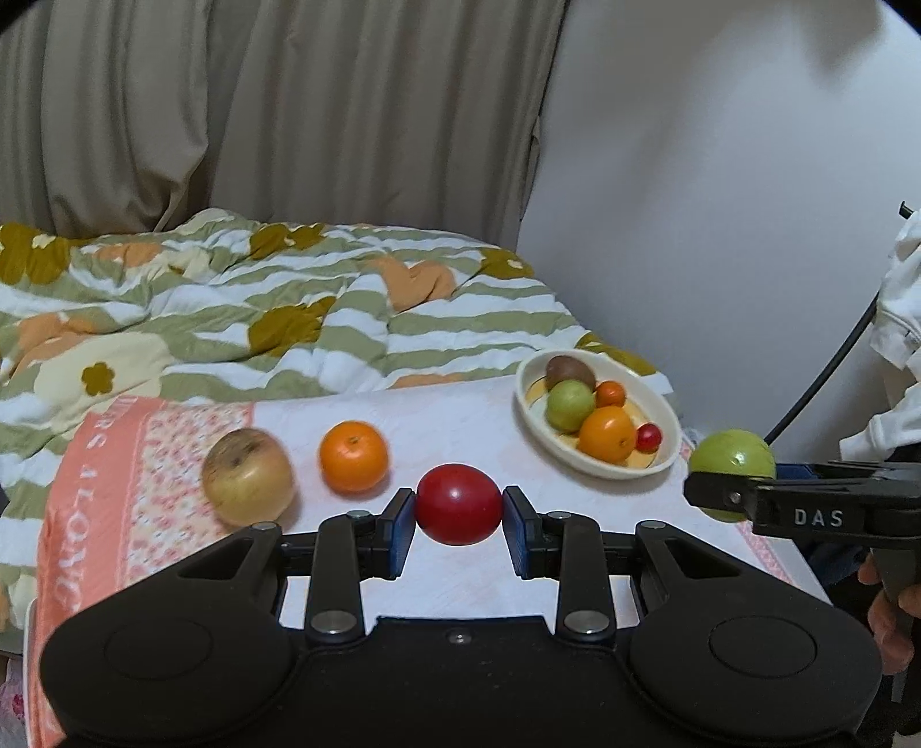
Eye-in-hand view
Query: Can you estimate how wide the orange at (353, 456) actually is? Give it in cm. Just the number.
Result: 6
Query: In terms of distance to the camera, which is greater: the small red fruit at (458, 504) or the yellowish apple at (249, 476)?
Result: yellowish apple
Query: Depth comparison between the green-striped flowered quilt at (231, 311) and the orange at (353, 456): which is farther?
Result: green-striped flowered quilt
